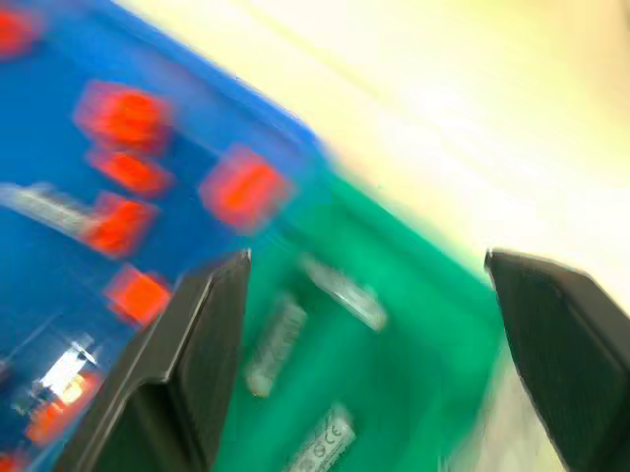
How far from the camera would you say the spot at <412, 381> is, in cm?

I'd say 19.9 centimeters.

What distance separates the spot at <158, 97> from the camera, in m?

Approximately 0.228 meters.

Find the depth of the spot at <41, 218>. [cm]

Somewhere near 21.2 centimeters.

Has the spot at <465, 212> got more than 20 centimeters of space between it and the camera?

yep

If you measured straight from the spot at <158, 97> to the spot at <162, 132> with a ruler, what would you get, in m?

Estimated: 0.020 meters.

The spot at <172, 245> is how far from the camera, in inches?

Depth: 8.4 inches.

